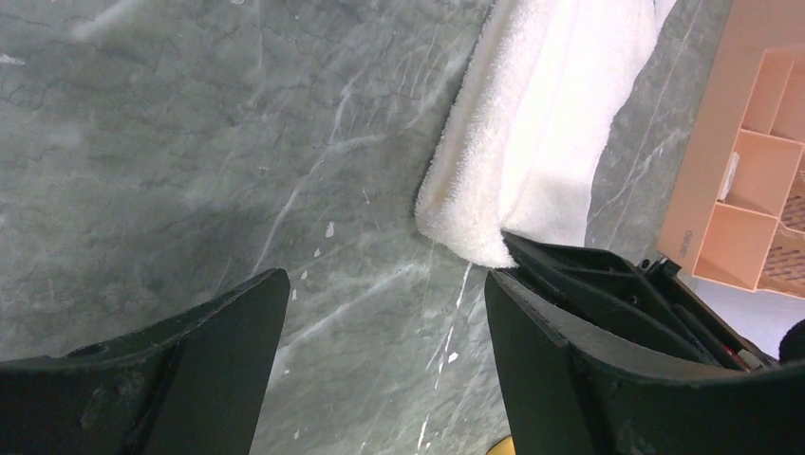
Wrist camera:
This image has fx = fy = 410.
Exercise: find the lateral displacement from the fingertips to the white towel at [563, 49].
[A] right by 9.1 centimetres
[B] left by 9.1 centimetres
A
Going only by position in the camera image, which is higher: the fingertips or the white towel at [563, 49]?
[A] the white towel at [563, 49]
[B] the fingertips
A
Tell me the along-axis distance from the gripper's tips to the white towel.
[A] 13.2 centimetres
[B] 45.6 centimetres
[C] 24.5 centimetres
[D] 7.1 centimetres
A
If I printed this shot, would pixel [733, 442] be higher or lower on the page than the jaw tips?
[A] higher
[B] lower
B
